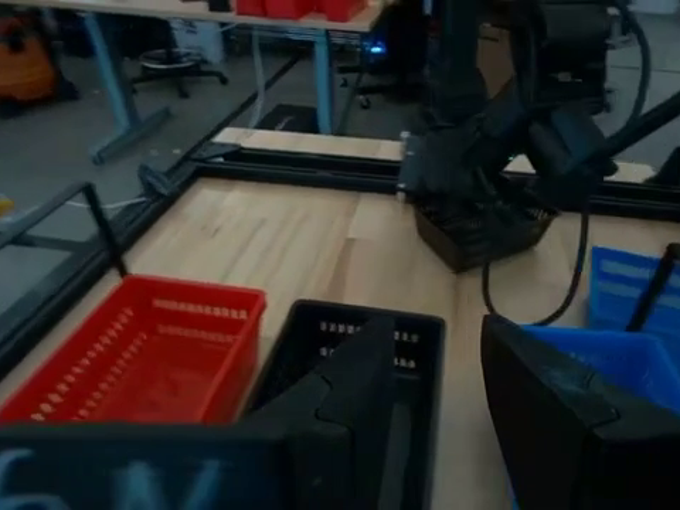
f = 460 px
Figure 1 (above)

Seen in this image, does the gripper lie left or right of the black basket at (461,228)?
Left.
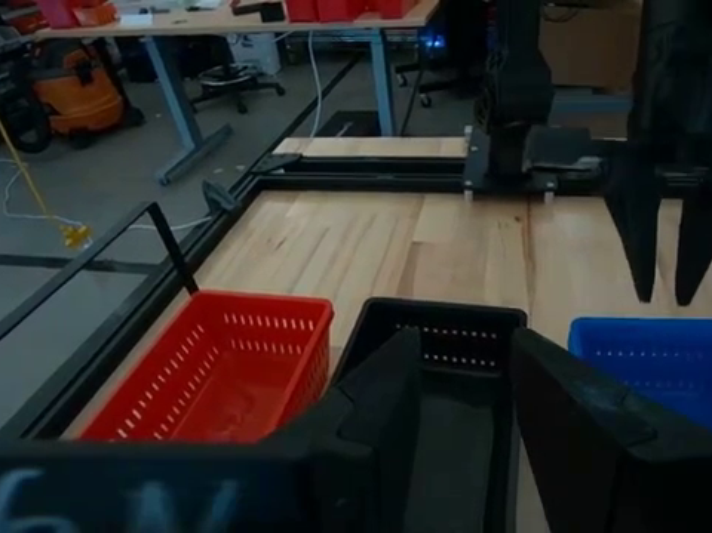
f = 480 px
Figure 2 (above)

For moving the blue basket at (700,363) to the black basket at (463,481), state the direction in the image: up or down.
Down.
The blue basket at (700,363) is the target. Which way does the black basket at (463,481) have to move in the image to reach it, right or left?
Right.
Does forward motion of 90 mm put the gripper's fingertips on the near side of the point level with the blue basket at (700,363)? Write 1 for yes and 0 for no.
1
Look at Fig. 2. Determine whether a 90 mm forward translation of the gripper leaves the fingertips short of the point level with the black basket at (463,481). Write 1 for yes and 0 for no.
1
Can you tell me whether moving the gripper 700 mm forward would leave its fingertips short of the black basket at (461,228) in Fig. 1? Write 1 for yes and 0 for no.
0
